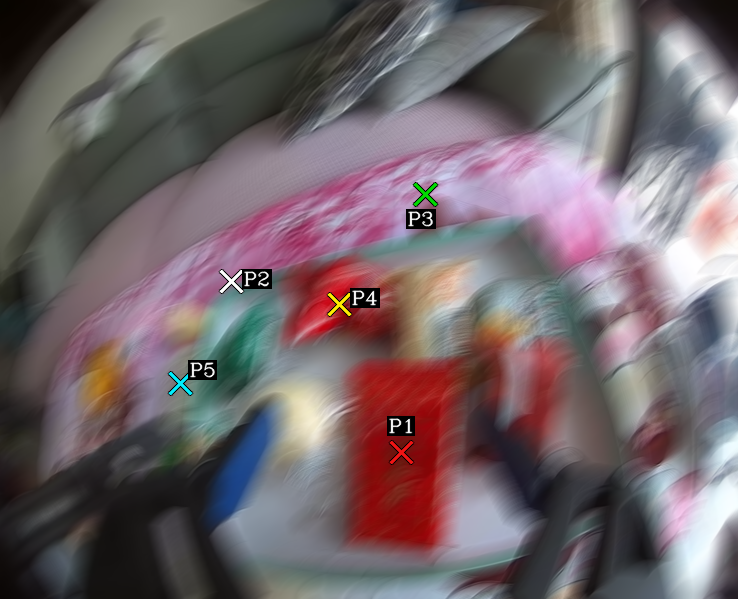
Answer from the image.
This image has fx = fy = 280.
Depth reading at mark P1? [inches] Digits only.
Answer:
5.6
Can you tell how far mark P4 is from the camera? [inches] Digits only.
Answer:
7.1
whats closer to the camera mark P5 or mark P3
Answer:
mark P5
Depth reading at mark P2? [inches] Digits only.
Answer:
11.3
